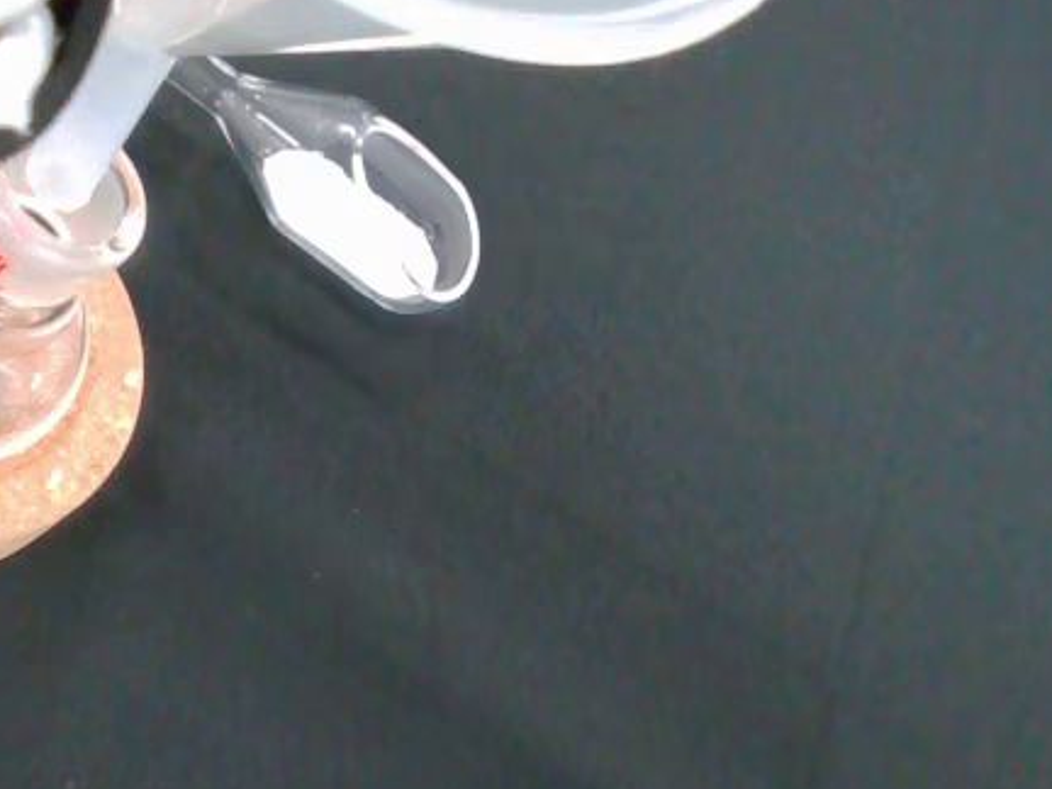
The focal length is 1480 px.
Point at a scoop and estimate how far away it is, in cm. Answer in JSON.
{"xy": [339, 176], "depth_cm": 35.6}
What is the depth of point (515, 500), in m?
0.369
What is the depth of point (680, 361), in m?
0.406
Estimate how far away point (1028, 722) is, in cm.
44.0
